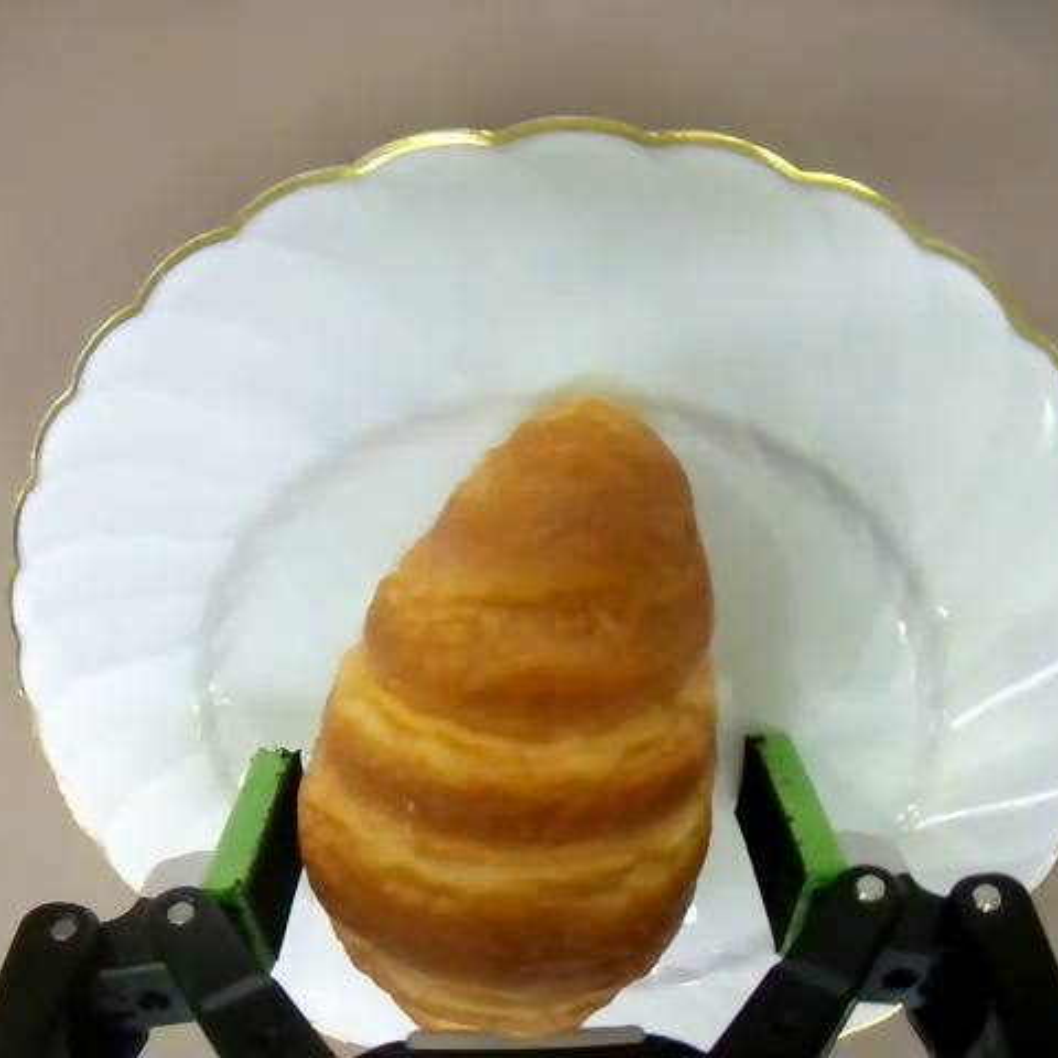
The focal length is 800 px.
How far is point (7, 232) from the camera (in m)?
0.12
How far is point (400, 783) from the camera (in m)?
0.11
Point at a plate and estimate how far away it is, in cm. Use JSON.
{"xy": [880, 397], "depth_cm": 10.2}
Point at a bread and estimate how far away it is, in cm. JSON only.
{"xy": [530, 662], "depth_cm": 10.2}
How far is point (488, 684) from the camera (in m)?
0.10
